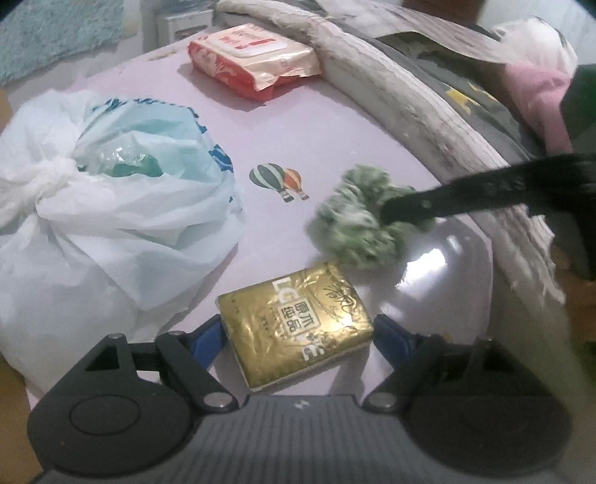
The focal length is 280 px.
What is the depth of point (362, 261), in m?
0.174
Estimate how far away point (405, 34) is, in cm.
35.5
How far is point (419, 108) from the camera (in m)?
0.237
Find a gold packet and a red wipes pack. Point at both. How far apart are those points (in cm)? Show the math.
Gold packet: at (286, 325), depth: about 12.8 cm
Red wipes pack: at (249, 57), depth: about 25.1 cm
Gap in the image plane: about 25.8 cm
Depth gap = 25.1 - 12.8 = 12.3 cm
Total distance = sqrt(gap in the image plane^2 + depth gap^2) = sqrt(25.8^2 + 12.3^2) = 28.6 cm
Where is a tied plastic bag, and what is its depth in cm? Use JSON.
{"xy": [121, 207], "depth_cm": 10.5}
